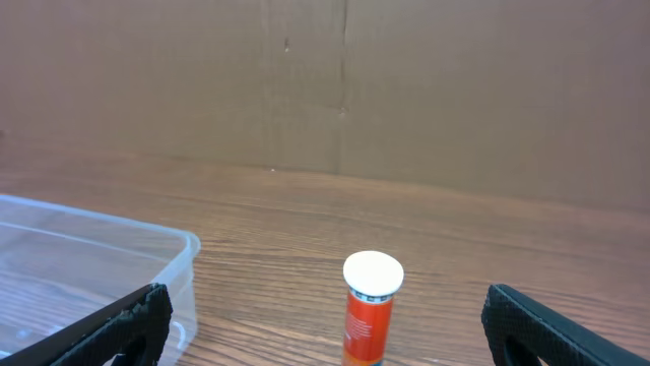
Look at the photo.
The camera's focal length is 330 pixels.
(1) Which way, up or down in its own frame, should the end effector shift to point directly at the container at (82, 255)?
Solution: You'd move down.
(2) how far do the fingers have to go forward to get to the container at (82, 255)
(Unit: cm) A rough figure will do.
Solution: About 20 cm along the axis.
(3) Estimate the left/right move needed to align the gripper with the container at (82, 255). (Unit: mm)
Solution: Estimate: 245 mm left.
